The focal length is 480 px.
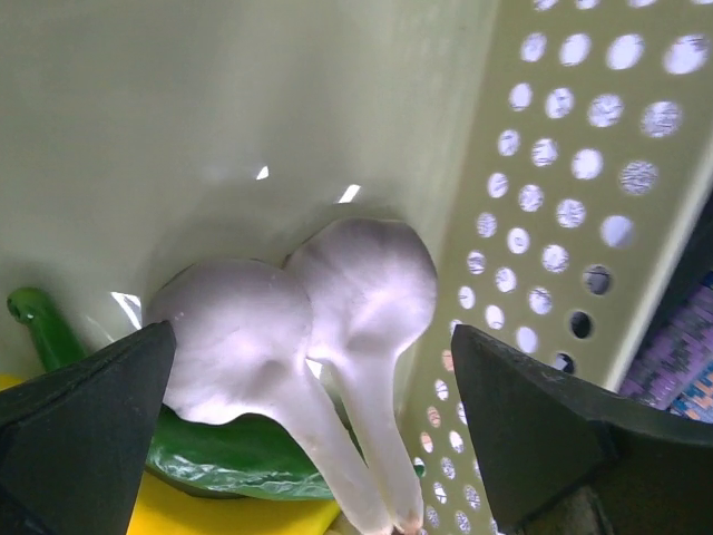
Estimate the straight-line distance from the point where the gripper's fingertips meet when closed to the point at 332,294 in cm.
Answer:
2.1

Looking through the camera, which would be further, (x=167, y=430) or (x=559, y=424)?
(x=167, y=430)

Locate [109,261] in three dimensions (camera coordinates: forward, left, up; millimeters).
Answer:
(146, 78, 2)

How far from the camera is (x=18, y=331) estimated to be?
14.1 centimetres

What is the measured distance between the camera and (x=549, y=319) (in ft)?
0.513

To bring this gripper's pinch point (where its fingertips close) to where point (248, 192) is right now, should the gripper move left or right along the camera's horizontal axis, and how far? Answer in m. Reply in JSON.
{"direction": "left", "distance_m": 0.021}

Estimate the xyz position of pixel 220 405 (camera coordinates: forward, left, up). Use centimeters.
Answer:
(15.7, 4.6, -4.6)

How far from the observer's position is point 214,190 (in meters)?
0.151

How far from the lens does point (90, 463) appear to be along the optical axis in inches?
3.53

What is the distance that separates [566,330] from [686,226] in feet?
0.142

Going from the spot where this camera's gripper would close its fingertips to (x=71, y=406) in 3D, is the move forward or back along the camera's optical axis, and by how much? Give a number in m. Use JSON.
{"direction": "back", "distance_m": 0.066}

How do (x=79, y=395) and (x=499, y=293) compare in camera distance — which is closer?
(x=79, y=395)

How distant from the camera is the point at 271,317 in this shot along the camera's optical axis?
0.503 ft

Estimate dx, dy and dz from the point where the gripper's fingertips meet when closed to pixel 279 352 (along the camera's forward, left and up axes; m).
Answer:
(0.010, 0.012, -0.008)

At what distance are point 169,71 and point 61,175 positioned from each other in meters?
0.043

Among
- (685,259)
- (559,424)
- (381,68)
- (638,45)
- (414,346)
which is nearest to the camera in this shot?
(559,424)

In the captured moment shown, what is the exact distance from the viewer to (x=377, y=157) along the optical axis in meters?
0.171

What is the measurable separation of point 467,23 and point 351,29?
0.042m

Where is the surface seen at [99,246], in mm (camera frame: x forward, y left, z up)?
(143, 80, 6)

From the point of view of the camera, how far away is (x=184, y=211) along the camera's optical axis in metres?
0.150

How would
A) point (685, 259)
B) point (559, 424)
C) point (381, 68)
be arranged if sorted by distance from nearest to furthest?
1. point (559, 424)
2. point (381, 68)
3. point (685, 259)

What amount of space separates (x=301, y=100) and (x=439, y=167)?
2.36 inches

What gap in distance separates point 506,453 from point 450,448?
9.9 cm

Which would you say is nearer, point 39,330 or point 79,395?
point 79,395

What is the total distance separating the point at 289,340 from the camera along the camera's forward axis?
158 millimetres

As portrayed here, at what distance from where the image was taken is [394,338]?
0.592 feet
